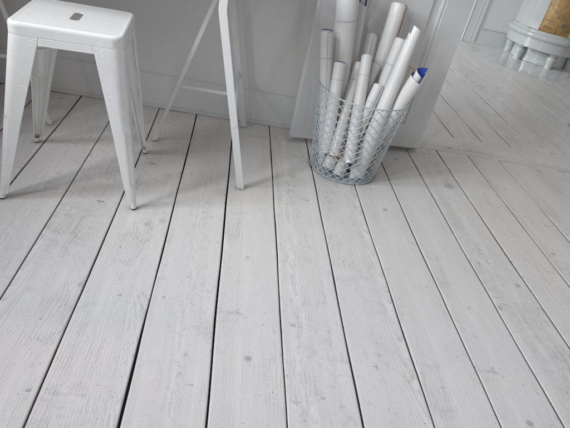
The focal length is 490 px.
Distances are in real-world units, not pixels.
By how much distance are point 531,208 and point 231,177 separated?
1.33 m

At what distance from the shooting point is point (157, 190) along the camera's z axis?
173 centimetres

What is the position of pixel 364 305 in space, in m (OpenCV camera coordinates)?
(0.23, 0.27, 1.44)

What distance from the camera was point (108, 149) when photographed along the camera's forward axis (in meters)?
1.90

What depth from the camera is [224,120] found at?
2.34 metres

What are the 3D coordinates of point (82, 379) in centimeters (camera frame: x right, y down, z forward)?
(-44, 36, 106)

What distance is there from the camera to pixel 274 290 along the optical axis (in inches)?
55.7

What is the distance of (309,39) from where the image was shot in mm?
2048

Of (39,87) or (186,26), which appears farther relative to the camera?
(186,26)

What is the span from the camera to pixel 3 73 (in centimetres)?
219

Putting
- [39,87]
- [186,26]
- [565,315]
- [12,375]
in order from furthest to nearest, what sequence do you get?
[186,26] > [39,87] > [565,315] > [12,375]

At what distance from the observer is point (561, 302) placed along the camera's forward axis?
64.5 inches

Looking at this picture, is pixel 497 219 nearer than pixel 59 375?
No

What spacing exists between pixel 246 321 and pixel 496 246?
1.07 metres

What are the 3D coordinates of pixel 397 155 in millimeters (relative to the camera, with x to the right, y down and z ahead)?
(544, -272, 2383)

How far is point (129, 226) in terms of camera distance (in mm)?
1529

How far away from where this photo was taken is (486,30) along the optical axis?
5.18 meters

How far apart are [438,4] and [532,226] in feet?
3.28

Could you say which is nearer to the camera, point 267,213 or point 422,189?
point 267,213

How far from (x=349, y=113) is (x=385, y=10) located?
454 mm

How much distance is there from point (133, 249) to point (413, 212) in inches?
42.7

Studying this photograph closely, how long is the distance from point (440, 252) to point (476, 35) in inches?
167

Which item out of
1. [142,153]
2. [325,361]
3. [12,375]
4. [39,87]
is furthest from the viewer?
[142,153]
